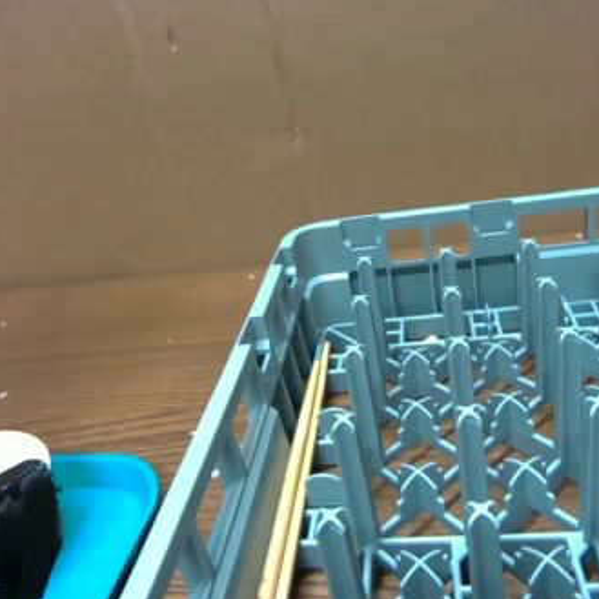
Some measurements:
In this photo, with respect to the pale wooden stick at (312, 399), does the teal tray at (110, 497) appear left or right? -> left
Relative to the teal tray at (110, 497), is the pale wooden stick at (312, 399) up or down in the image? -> up
